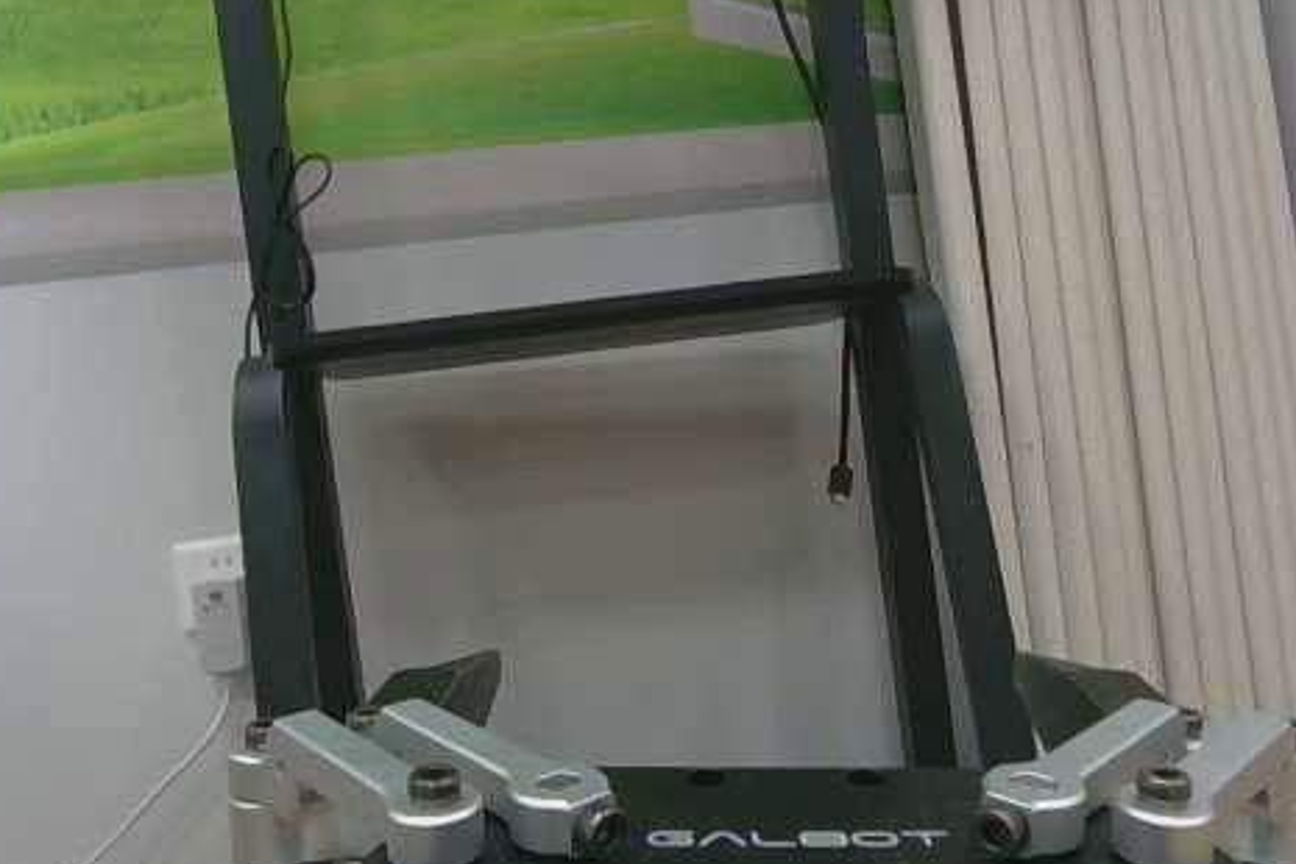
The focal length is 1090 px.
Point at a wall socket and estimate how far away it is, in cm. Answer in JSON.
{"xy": [207, 567], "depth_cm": 101.1}
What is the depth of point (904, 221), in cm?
113.8
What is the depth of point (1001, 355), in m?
1.021
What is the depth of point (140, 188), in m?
1.004
